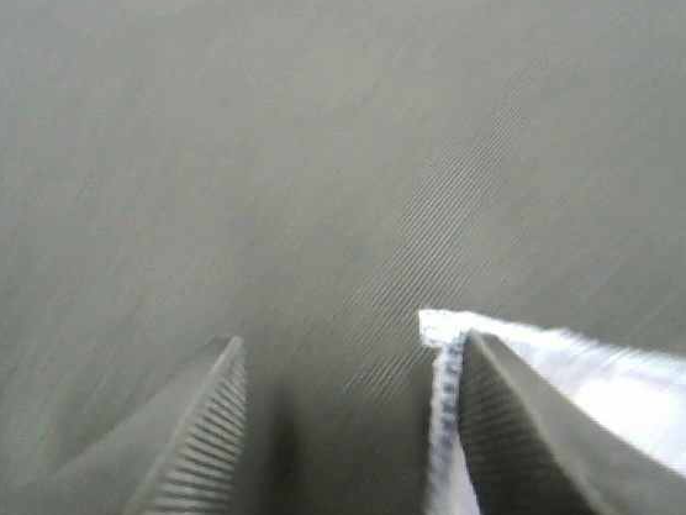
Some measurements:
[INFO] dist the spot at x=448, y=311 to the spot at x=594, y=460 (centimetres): 7.8
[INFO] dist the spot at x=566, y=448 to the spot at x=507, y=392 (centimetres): 1.6
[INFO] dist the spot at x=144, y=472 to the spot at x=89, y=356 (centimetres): 8.4
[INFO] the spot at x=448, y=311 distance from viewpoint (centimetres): 15.4
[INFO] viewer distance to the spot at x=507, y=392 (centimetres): 9.5
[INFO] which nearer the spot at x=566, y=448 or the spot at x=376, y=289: spot at x=566, y=448
